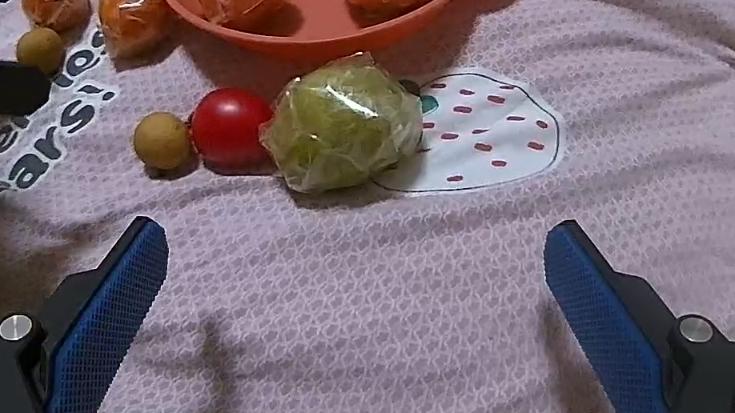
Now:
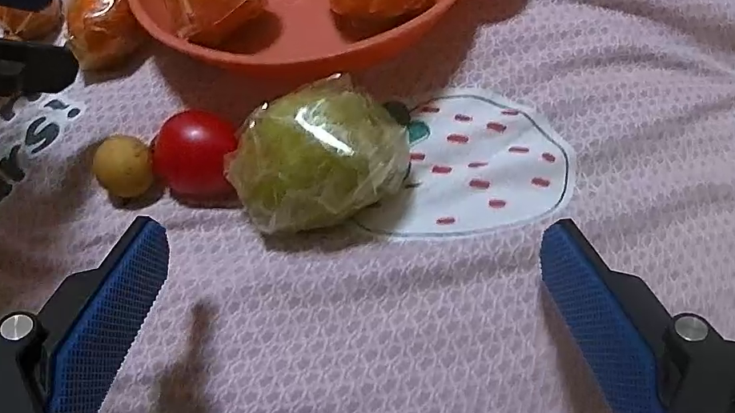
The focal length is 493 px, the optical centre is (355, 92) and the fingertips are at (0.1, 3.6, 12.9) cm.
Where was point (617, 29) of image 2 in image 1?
[599, 17]
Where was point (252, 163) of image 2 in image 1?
[288, 128]
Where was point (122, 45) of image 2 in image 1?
[153, 34]
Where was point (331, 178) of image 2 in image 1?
[359, 138]
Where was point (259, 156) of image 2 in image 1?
[294, 120]
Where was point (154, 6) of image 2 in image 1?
out of view
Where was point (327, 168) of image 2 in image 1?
[355, 129]
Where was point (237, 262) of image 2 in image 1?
[272, 220]
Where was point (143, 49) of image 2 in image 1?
[172, 38]
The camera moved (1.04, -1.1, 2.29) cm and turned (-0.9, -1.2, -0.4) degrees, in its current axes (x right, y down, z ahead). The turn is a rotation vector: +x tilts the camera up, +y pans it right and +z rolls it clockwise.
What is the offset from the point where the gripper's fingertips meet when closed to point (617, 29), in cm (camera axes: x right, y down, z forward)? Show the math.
Match in image 1: (599, 17)
Lens distortion: too large to triangulate
Depth by eye ≈ 17.2 cm
Right of the camera ≈ 10.3 cm
Down from the camera ≈ -2.5 cm
From the fingertips = (right, down, depth) - fingertips = (10.3, -2.5, 17.2) - (0.1, 3.6, 12.9) = (10.2, -6.1, 4.3) cm
Between the fingers? no
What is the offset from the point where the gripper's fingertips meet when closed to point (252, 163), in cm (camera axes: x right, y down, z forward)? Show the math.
Match in image 1: (288, 128)
Lens distortion: small
Corrected for the turn = (288, 128) rotated by (0.9, 1.2, 0.4) degrees = (298, 120)
Shift in x = 298 - 252 = 46 px
Pixels from centre = 298 - 355 = -57 px
Depth = (focal length × move right - pixels from centre × move ahead) / shift = (493 × 1.04 - (-57) × 2.29) / 46 = (512.72 - (-130.53)) / 46 = 643.25 / 46 = 14.0 cm
Right of the camera = (x - centre x) × depth / focal length = (252 - 355) × 14.0 / 493 = -2.9 cm
Down from the camera = (y - centre y) × depth / focal length = (163 - 92) × 14.0 / 493 = 2.0 cm
From the fingertips = (right, down, depth) - fingertips = (-2.9, 2.0, 14.0) - (0.1, 3.6, 12.9) = (-3.0, -1.6, 1.1) cm
Between the fingers? maybe
